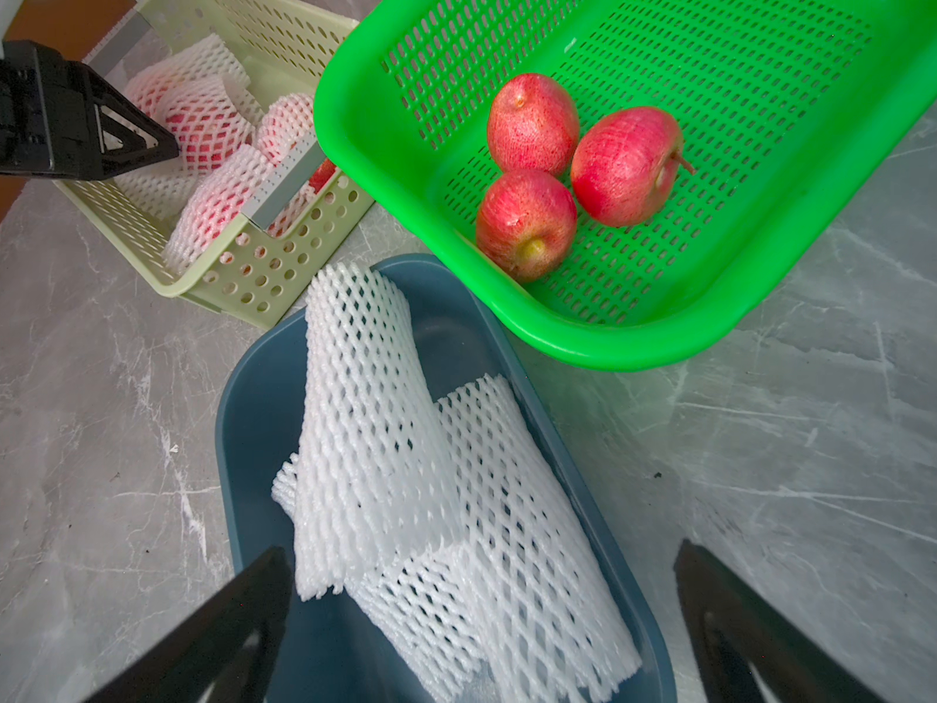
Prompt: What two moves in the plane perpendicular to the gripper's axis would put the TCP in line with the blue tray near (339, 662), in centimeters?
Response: left by 7.9, then down by 14.8

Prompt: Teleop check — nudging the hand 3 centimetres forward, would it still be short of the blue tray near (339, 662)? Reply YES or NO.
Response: YES

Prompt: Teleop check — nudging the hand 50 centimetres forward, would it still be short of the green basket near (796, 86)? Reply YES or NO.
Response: NO

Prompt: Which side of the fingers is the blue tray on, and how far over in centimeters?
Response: left by 7.9

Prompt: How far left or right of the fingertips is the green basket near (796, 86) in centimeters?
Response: right by 20.7

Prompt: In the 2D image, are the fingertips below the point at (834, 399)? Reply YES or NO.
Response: YES

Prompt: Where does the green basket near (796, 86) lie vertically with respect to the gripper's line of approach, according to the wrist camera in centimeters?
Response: up by 11.4

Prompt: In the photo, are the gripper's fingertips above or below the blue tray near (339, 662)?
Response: above

